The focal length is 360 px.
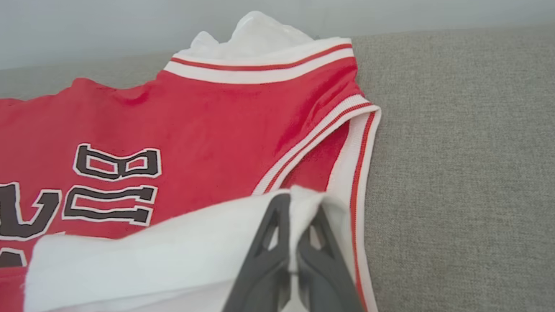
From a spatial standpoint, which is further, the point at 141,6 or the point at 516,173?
the point at 141,6

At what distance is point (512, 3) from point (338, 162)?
0.319 m

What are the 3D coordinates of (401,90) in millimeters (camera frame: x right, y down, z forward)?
(83, -44, 232)

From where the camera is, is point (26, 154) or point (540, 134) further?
point (26, 154)

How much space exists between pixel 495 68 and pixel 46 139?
0.334 meters

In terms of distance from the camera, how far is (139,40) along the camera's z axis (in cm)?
54.0

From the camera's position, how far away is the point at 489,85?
21.6cm

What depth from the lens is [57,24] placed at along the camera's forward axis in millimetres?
555

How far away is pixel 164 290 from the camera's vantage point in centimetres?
12.5

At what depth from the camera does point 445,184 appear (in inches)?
6.96

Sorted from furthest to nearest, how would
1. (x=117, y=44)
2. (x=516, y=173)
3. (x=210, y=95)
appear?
(x=117, y=44) → (x=210, y=95) → (x=516, y=173)

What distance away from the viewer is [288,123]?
8.85 inches

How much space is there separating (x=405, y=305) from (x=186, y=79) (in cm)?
21.5

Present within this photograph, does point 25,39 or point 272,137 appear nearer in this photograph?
point 272,137

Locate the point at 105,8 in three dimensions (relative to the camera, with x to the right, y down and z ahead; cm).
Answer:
(-23.6, -20.3, 50.8)

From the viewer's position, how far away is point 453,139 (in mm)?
194

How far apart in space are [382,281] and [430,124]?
100 millimetres

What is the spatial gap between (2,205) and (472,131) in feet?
1.015

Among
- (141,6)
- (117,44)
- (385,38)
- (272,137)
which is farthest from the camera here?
(117,44)

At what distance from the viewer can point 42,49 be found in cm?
61.0

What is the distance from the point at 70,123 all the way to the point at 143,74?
80 mm

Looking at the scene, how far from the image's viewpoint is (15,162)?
281mm

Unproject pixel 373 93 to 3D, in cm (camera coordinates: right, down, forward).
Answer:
(6.5, -4.3, 23.7)
